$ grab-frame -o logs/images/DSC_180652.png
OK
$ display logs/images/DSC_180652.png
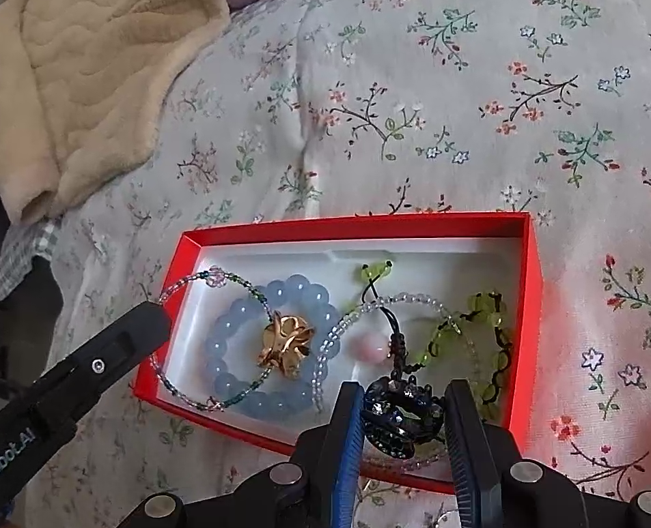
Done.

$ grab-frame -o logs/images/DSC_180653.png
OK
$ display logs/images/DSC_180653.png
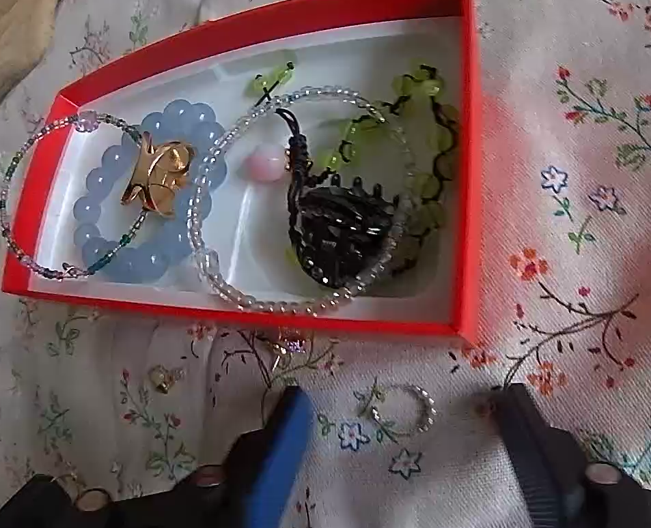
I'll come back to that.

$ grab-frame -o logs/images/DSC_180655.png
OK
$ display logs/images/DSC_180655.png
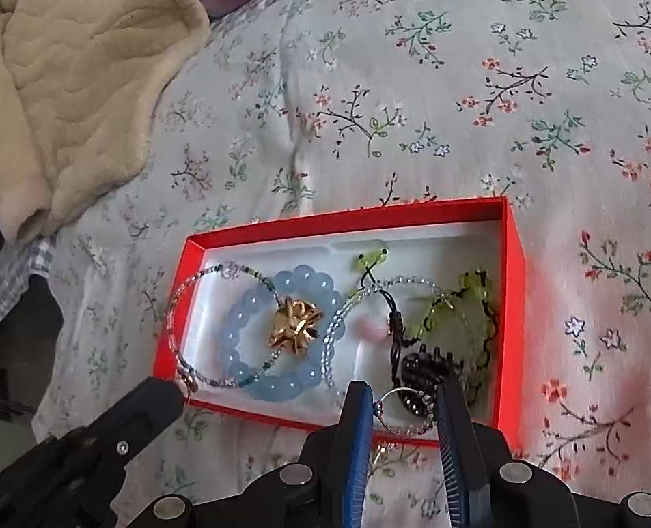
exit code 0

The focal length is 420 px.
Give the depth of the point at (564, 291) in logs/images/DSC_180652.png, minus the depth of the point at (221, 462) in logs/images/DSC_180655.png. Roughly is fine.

-0.07 m

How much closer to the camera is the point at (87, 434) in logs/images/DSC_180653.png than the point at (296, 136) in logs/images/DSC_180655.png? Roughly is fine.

0.13 m

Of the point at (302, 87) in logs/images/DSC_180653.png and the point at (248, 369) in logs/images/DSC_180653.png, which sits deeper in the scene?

The point at (248, 369) in logs/images/DSC_180653.png

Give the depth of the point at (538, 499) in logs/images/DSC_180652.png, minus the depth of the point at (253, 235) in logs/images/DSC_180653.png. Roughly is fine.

-0.06 m

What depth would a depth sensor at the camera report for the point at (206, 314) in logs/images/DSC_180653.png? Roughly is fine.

0.09 m

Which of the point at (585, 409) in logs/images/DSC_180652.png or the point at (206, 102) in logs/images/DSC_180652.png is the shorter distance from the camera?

The point at (585, 409) in logs/images/DSC_180652.png

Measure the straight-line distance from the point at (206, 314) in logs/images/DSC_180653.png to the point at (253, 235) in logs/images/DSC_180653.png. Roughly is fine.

0.03 m

